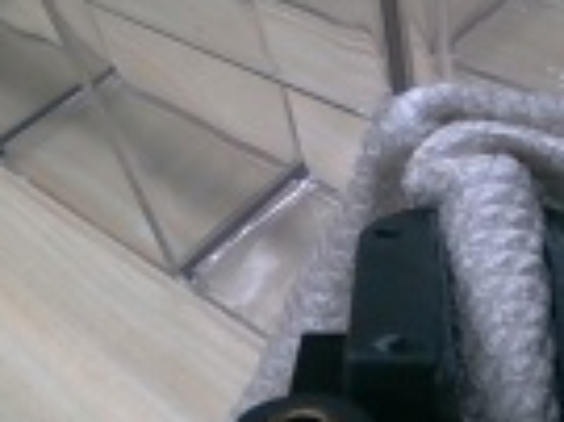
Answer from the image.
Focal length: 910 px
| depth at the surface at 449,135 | 0.103 metres |
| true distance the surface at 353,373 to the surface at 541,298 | 0.025 metres |
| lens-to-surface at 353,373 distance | 0.073 metres |
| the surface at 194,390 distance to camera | 0.192 metres |
